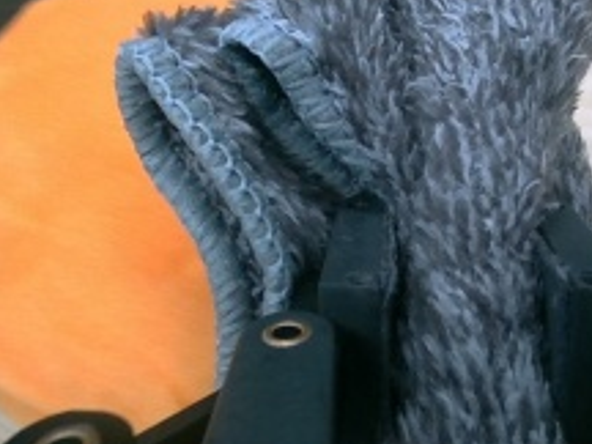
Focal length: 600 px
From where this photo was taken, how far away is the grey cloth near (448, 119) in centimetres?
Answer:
8.4 centimeters
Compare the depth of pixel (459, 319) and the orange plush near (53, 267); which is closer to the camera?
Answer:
pixel (459, 319)
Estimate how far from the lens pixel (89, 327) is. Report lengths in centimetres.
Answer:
11.3 centimeters
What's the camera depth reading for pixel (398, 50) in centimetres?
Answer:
9.3 centimeters
